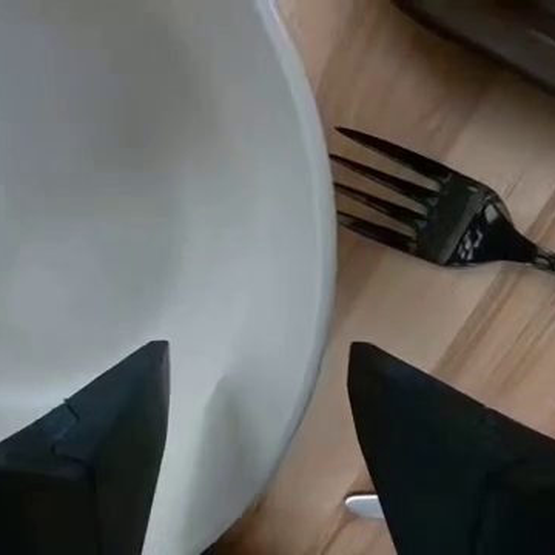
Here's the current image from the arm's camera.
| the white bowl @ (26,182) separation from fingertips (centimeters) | 9 |
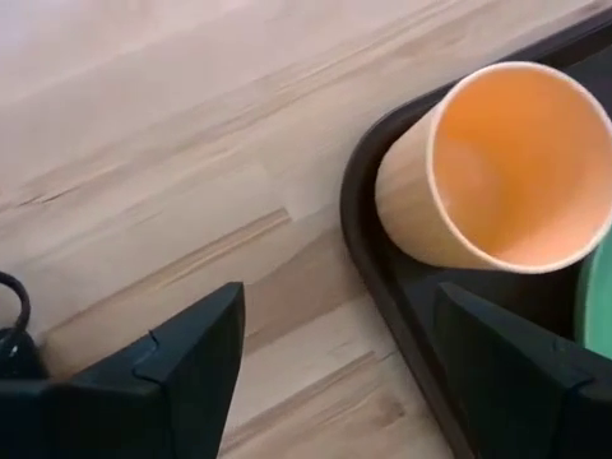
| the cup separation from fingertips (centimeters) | 17 |
